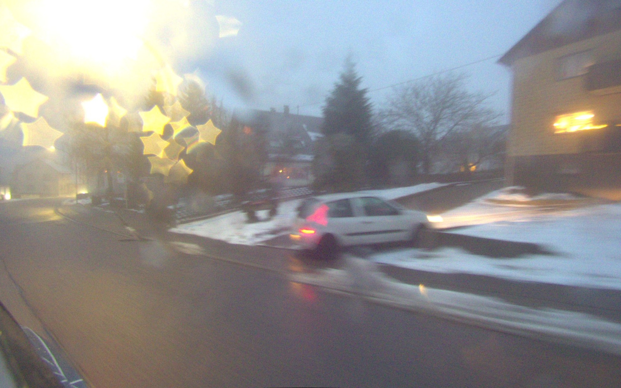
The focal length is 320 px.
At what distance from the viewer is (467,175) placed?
22436 millimetres

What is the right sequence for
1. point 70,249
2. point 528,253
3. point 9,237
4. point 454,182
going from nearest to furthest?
1. point 528,253
2. point 70,249
3. point 9,237
4. point 454,182

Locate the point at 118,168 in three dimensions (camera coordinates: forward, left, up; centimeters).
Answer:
(3829, 2220, 284)

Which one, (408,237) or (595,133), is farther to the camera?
(595,133)

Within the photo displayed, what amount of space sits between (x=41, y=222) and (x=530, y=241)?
2393 centimetres

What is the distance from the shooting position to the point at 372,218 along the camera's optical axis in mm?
7480

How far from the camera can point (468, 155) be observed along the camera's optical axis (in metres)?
24.5

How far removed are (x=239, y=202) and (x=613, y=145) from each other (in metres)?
16.4

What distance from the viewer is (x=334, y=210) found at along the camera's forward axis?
7.23m

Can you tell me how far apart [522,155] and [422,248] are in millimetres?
14903

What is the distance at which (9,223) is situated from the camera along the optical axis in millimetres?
19073

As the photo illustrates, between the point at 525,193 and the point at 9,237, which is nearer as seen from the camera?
the point at 9,237

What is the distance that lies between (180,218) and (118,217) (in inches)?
434

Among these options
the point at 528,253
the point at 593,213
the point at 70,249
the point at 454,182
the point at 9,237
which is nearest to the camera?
the point at 528,253

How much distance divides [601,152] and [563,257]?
14076 millimetres

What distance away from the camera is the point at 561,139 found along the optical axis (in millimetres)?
16771

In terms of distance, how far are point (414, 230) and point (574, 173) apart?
14.4 meters

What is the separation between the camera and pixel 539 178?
14.7 meters

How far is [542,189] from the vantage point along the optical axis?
1458cm

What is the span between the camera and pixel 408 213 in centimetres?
779

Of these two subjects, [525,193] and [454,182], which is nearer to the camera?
[525,193]

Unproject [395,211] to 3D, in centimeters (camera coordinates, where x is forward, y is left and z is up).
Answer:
(762, -212, -43)

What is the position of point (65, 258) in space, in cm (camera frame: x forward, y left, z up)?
(807, 600, -160)
